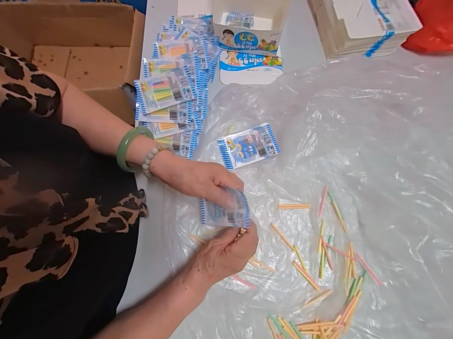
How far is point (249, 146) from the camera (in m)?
0.403
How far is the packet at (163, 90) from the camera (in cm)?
37.2
